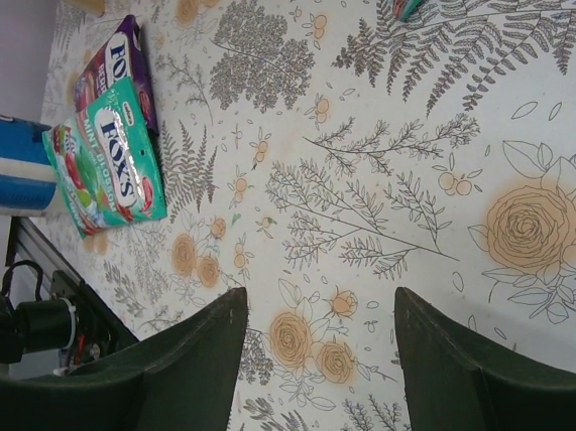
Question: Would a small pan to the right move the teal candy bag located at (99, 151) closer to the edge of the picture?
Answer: Yes.

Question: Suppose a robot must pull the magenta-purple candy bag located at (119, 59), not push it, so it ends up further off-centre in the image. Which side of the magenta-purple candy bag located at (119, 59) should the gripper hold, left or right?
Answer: Left.

